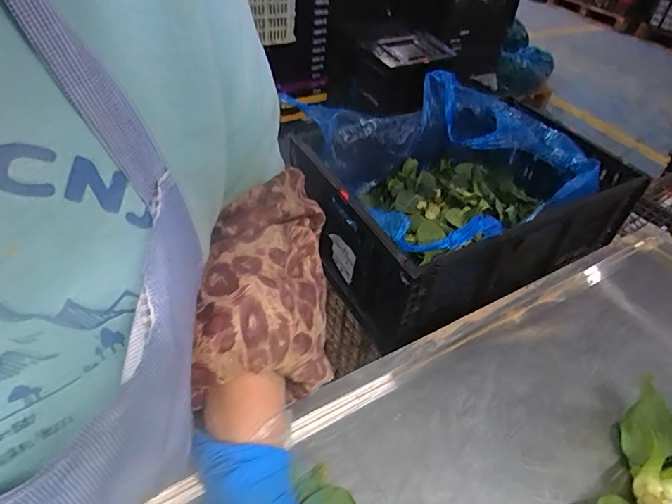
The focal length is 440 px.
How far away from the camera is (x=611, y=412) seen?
0.446 meters

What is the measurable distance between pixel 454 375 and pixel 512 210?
0.545 m

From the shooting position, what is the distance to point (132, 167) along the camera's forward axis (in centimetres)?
19.5

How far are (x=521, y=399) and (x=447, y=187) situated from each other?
59.5 cm

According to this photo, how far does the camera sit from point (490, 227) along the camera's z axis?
62.4cm

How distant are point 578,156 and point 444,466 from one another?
719mm

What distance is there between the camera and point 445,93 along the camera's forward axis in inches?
34.87

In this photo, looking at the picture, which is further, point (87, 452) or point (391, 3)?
point (391, 3)

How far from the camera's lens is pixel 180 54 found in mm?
204

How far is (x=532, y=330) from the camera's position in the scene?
20.87 inches

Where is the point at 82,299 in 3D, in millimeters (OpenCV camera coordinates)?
(-103, 19, 187)

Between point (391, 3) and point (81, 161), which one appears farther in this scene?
point (391, 3)

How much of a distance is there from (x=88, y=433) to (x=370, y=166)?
742mm

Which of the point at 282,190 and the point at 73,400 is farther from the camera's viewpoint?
the point at 282,190

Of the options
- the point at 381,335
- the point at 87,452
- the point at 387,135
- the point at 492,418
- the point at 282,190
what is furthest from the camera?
the point at 387,135

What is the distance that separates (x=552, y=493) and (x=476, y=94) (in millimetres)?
819

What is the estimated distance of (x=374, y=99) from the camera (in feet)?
6.054

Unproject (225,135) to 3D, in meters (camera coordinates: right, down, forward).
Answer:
(-0.060, -0.064, 0.248)

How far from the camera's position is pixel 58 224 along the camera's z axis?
0.571ft

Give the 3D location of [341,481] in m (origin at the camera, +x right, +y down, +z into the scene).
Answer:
(0.006, 0.200, 0.387)

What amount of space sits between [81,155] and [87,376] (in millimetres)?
93

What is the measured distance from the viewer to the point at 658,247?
63.6 cm

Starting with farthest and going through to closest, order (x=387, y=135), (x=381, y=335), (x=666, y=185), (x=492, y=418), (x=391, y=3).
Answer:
(x=391, y=3)
(x=666, y=185)
(x=387, y=135)
(x=381, y=335)
(x=492, y=418)
